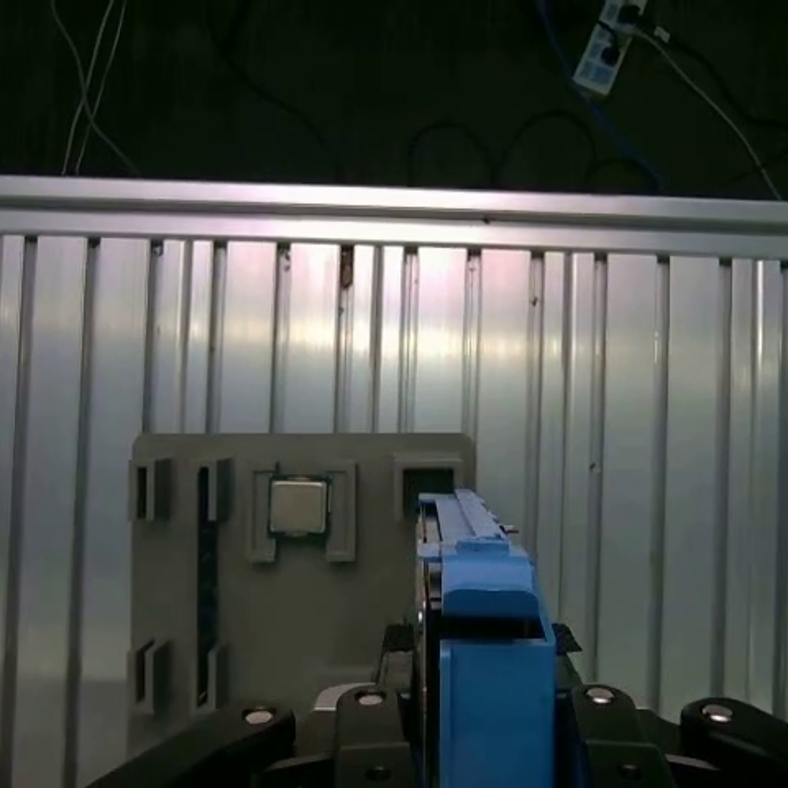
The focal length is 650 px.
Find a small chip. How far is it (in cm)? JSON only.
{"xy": [297, 506], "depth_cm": 38.2}
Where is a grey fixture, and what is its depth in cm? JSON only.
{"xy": [302, 567], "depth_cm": 39.2}
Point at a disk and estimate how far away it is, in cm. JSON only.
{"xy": [481, 623], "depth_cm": 12.8}
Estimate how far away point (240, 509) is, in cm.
39.3
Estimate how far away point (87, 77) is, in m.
1.260
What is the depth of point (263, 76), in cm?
125.4
